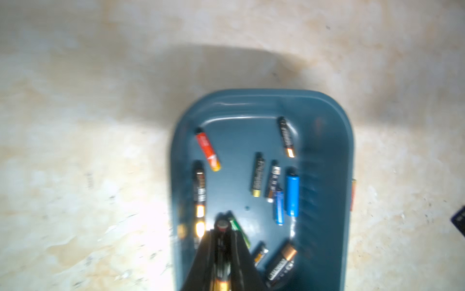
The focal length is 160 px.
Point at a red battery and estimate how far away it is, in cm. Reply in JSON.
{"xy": [204, 142], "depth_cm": 17.8}
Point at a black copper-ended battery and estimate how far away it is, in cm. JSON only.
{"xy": [288, 143], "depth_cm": 19.7}
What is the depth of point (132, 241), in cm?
18.4
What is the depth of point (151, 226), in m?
0.19
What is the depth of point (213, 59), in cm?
17.9
